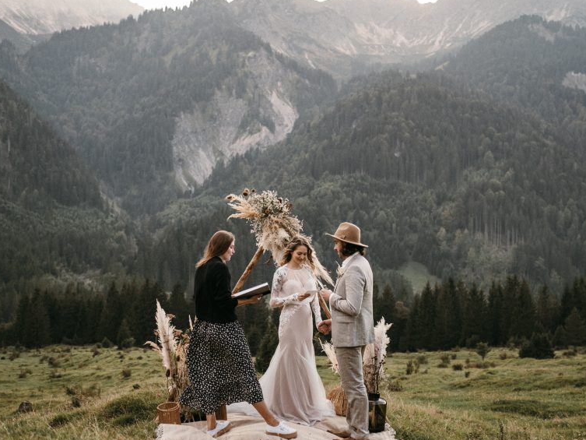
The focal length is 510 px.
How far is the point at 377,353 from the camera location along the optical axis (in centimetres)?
1148

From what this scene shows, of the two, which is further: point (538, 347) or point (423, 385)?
point (538, 347)

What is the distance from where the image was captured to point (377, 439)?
1039 cm

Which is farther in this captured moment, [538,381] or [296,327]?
[538,381]

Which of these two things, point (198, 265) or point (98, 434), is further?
point (198, 265)

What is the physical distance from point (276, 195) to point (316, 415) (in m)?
5.80

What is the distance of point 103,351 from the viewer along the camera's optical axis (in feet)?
227

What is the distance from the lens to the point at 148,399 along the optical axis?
14.8m

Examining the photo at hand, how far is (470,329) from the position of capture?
76611 mm

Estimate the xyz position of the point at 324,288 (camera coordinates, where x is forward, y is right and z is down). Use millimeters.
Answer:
(11712, 736, 1589)

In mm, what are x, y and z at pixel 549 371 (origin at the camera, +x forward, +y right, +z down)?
(34092, 17218, 10237)

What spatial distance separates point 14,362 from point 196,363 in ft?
209

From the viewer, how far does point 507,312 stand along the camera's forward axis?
76.8 metres

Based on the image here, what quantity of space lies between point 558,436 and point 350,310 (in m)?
10.8

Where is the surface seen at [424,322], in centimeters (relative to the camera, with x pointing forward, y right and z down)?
(7925, 2053, 1611)

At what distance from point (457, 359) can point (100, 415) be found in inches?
1823

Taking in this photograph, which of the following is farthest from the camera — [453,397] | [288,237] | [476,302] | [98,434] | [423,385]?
[476,302]

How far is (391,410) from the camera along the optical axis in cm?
1494

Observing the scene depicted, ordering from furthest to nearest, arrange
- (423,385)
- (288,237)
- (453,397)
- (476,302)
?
(476,302), (423,385), (453,397), (288,237)

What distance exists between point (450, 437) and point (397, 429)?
1497 millimetres

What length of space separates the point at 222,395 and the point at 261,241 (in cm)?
441

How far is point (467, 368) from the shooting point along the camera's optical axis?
4292 cm

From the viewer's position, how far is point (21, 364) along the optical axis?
2409 inches
